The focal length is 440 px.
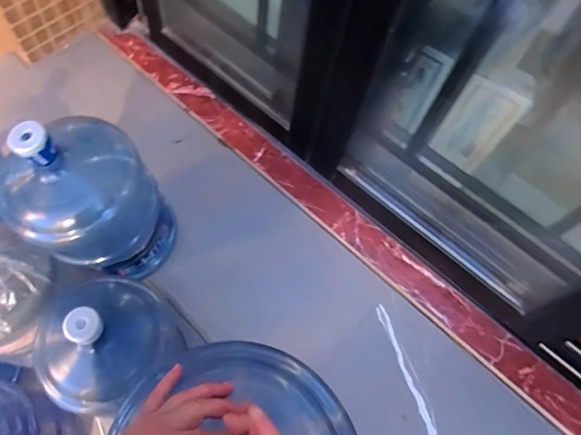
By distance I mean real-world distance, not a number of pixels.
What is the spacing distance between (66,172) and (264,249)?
56.5 centimetres

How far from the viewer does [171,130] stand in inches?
49.01

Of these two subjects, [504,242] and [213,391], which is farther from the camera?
[504,242]

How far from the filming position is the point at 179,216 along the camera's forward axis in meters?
1.173

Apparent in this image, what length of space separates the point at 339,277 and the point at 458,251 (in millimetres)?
293

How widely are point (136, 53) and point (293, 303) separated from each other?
0.941m

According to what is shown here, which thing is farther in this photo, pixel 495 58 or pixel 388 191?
pixel 388 191

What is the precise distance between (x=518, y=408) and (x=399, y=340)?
0.277 metres

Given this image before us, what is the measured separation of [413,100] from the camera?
3.379 ft

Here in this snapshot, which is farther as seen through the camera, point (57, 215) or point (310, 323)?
point (310, 323)

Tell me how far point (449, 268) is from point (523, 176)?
0.402 m

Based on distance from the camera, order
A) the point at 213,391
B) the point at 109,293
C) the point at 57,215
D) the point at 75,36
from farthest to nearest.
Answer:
the point at 75,36 > the point at 109,293 > the point at 57,215 > the point at 213,391

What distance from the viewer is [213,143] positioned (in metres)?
1.249

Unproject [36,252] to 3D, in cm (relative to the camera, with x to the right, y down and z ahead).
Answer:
(-51.7, 7.1, 84.7)

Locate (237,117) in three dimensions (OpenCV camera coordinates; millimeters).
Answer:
(-159, -299, 1297)

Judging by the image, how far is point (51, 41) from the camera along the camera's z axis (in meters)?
1.330

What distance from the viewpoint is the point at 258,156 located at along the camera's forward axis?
4.079 ft

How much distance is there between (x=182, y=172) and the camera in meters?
1.204

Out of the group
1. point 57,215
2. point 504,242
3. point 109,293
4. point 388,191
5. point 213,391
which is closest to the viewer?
point 213,391

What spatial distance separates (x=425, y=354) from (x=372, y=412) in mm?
182

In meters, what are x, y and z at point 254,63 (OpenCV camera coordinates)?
(-0.107, -0.449, 1.272)

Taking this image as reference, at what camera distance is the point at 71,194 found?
0.717 meters

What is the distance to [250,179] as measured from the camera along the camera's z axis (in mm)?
1225
